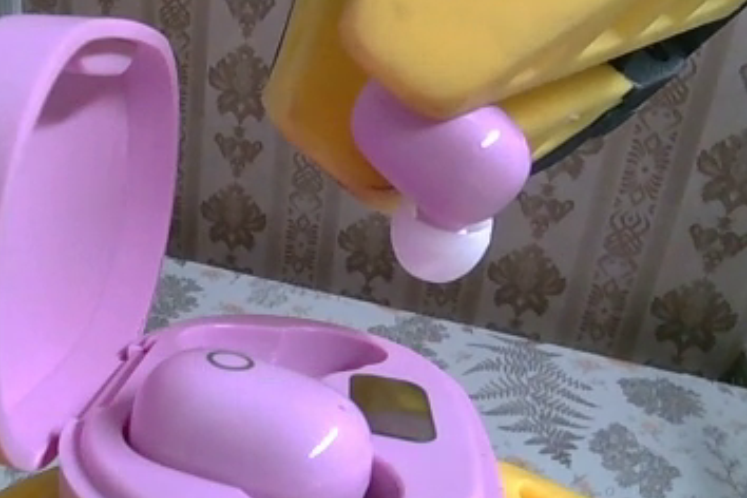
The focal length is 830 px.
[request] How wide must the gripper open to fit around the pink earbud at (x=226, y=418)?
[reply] 1.2 centimeters.
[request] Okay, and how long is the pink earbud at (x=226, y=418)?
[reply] 2.2 centimeters.
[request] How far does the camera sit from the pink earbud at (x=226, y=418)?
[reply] 7.2 centimeters.
